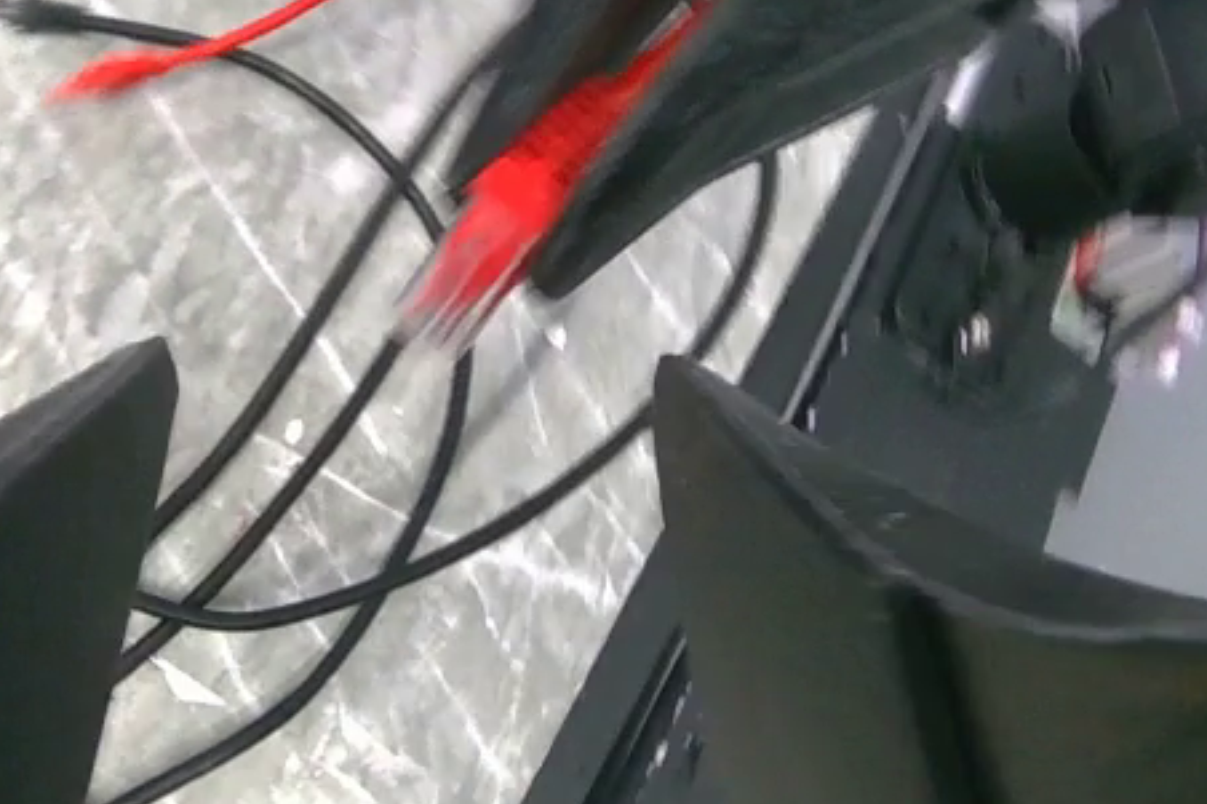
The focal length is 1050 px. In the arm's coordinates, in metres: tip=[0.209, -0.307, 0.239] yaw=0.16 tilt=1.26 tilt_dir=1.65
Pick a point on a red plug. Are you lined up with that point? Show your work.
Red plug: at (519, 196)
Going straight down, the gripper lands at: (265, 533)
Offset right in the picture ≈ 0.009 m
Offset up in the picture ≈ 0.021 m
Picture right, in the arm's axes = (cos(yaw), sin(yaw)) = (cos(0.16), sin(0.16)) = (0.987, 0.159)
Picture up, in the arm's axes = (-sin(yaw), cos(yaw)) = (-0.159, 0.987)
Move = offset right × picture right + offset up × picture up = 0.009 × (0.987, 0.159) + 0.021 × (-0.159, 0.987) = (0.006, 0.022) m
New position = tip + move = (0.209, -0.307) + (0.006, 0.022) = (0.215, -0.285) m
Length of the move = √(0.006² + 0.022²) = 0.023 m
Lined up (within 0.02 m)? 0.023 ≥ 0.02, so no
